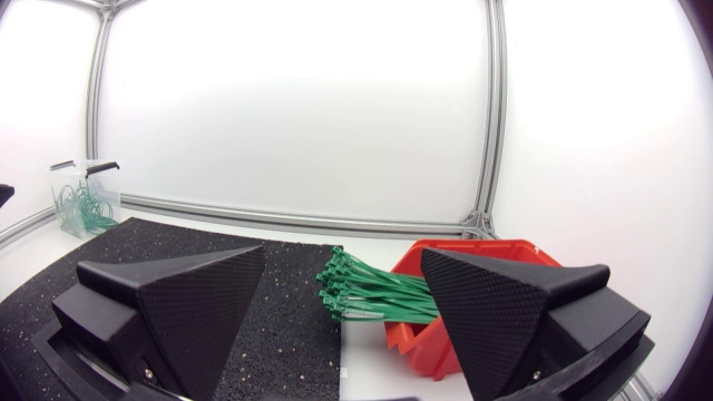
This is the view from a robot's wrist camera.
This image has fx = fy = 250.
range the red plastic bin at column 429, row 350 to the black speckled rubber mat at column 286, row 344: 0.164 m
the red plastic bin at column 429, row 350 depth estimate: 0.204 m
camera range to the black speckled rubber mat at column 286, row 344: 0.255 m
